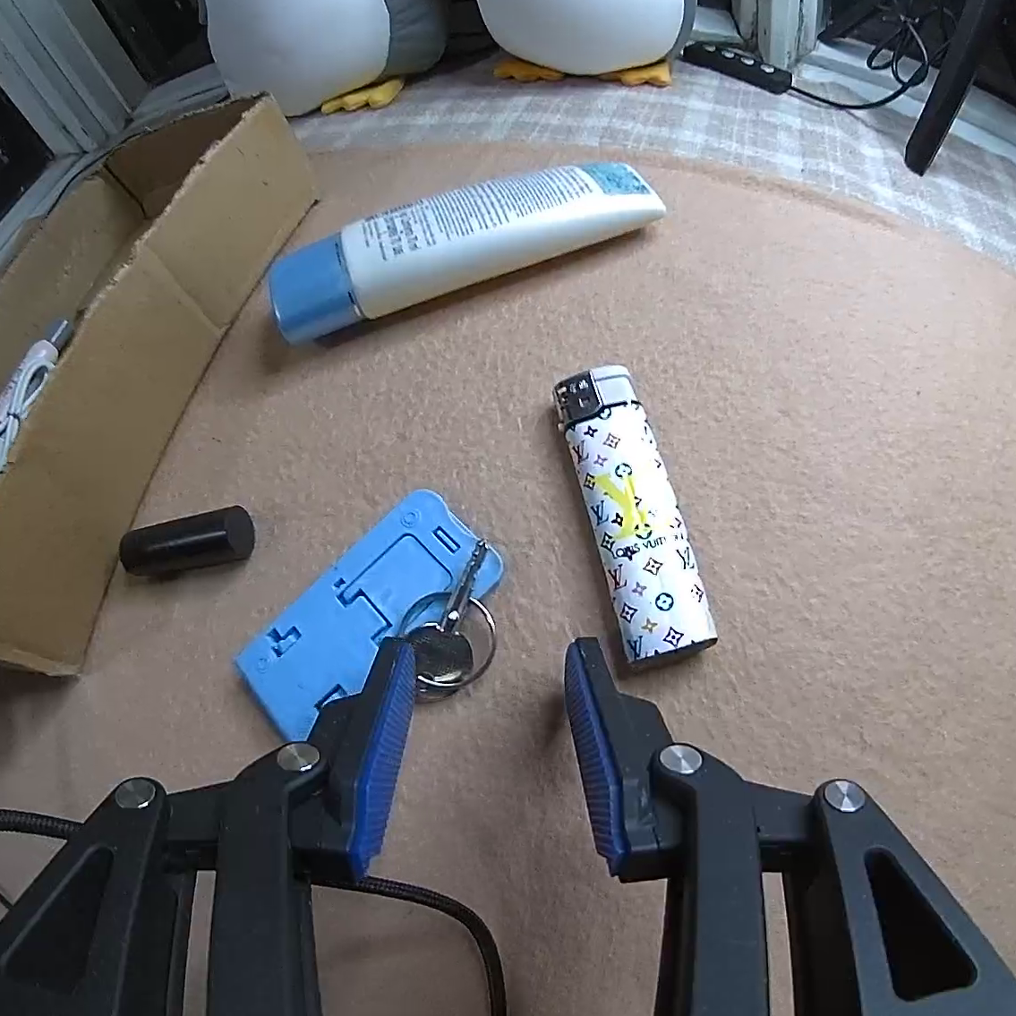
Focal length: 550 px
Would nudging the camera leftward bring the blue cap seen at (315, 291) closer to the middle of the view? yes
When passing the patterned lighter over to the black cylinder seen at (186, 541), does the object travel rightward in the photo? no
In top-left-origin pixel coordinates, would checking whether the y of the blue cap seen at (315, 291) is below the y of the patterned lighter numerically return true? yes
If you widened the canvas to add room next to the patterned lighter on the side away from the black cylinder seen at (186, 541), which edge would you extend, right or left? right
